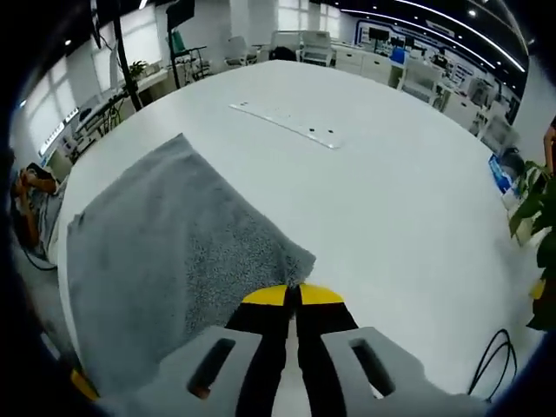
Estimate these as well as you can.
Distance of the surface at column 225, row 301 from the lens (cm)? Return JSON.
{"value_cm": 12.3}
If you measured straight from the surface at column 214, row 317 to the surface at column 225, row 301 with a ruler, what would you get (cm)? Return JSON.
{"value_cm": 1.7}
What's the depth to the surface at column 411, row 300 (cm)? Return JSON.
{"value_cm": 13.5}
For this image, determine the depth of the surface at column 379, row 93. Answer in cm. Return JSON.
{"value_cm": 48.3}
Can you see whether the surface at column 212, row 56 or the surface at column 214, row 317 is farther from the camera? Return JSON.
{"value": "surface at column 212, row 56"}
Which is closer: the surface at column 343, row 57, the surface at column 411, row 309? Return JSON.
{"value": "surface at column 411, row 309"}
